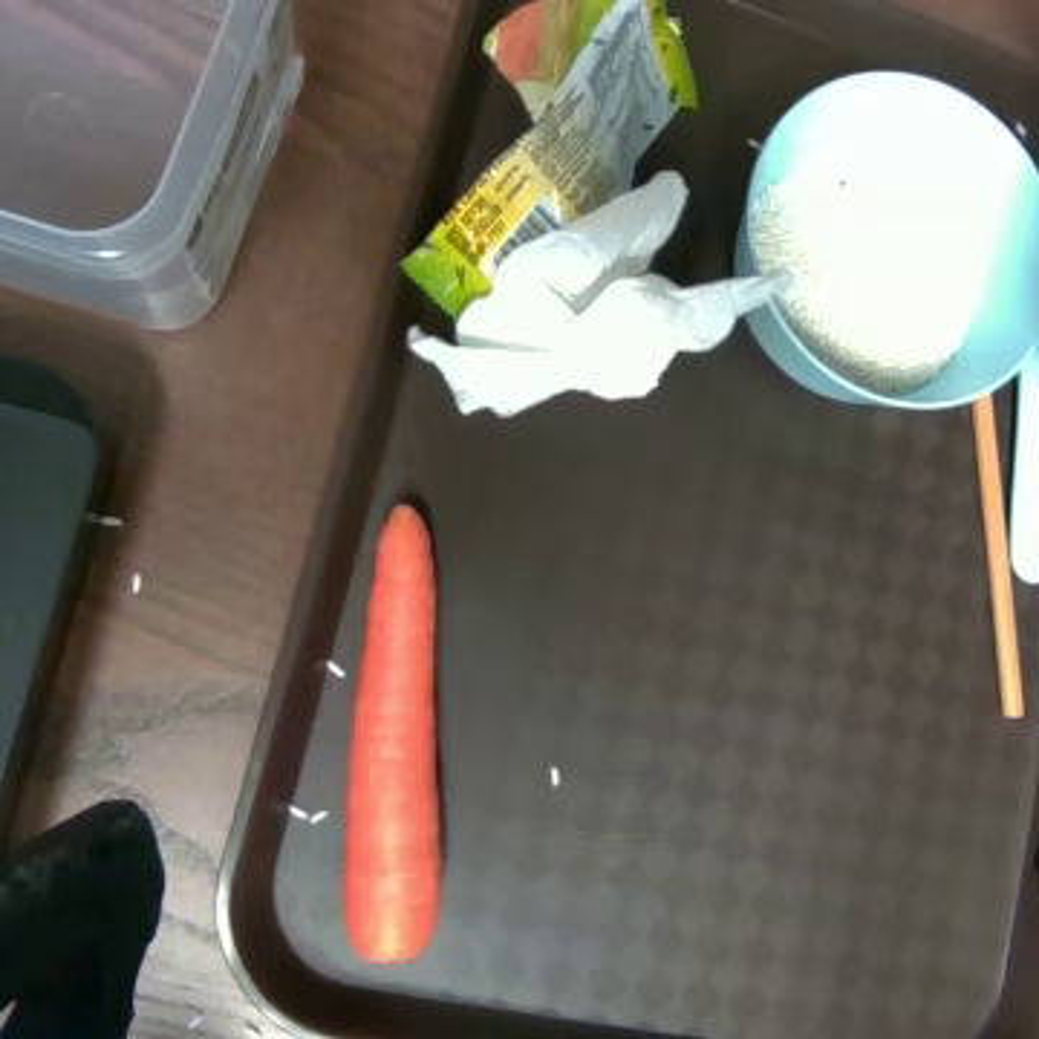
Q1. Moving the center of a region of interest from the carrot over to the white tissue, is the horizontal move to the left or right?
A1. right

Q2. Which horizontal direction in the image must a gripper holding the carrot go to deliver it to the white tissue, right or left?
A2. right

